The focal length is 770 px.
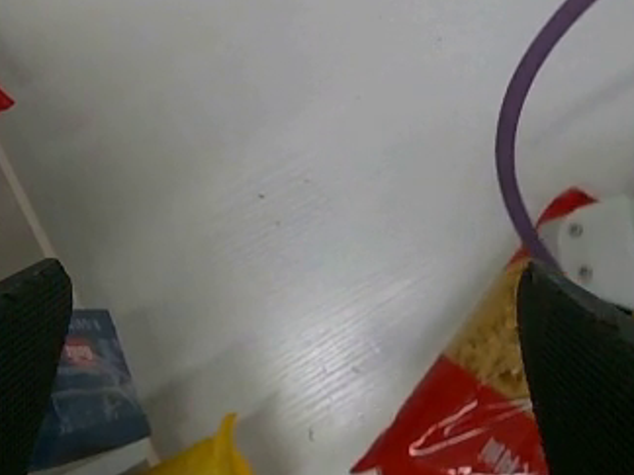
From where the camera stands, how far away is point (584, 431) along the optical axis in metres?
0.110

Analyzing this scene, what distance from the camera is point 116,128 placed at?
534 millimetres

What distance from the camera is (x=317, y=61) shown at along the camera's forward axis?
516mm

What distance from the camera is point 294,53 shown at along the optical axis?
20.45 inches

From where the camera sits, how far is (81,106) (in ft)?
1.770

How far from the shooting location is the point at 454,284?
48.7 centimetres

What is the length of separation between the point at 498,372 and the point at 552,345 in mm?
326

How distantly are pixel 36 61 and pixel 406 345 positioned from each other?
330 millimetres

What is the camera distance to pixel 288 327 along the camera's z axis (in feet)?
1.644

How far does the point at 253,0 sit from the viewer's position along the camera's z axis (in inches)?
20.79

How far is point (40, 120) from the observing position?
1.781 ft

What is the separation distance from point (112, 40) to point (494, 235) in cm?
29.8

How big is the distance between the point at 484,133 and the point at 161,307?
24.1 centimetres

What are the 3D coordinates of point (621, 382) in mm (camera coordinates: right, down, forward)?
(37, 18, 95)

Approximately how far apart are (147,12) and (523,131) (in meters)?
0.274

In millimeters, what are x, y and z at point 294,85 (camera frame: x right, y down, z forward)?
(-15, -104, 517)

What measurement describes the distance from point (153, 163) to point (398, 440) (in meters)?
0.243

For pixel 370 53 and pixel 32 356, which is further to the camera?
pixel 370 53

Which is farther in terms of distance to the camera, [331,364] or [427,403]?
[331,364]

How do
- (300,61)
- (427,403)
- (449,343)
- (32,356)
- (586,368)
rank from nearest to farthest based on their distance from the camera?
(586,368), (32,356), (427,403), (449,343), (300,61)

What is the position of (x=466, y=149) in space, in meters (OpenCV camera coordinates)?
(0.097, -0.057, 0.495)

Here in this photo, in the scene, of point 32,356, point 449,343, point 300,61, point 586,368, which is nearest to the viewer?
point 586,368
